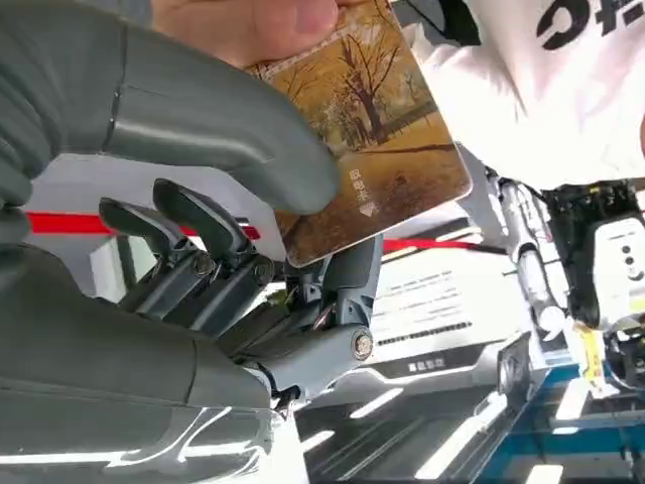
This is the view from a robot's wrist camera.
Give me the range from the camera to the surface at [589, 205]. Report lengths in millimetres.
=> 1683mm or so.
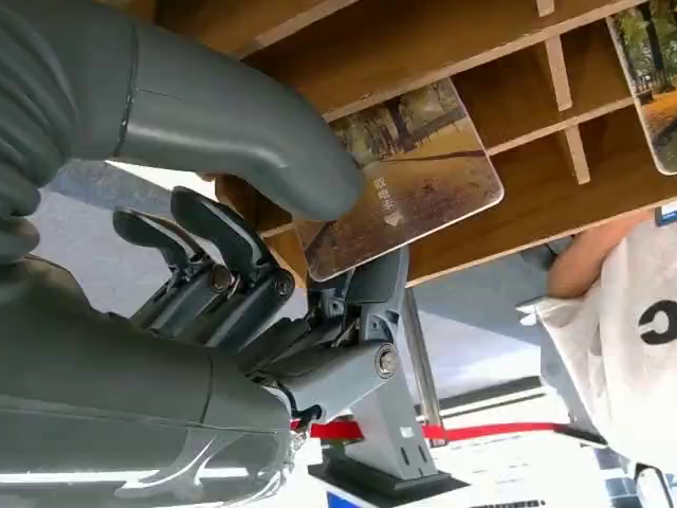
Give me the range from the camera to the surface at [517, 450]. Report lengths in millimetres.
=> 6802mm or so.
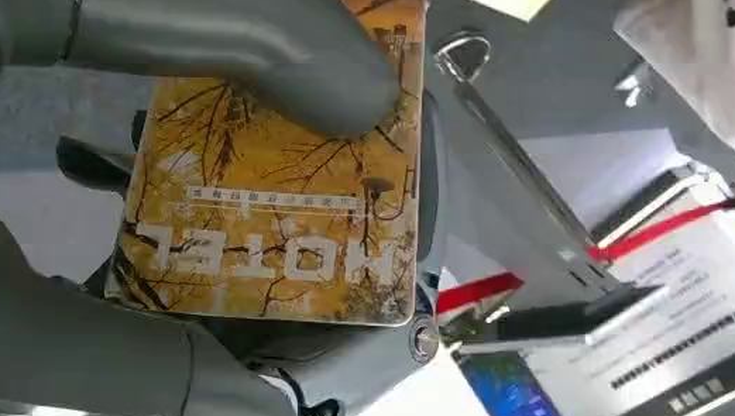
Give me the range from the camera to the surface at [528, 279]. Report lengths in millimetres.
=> 1383mm or so.
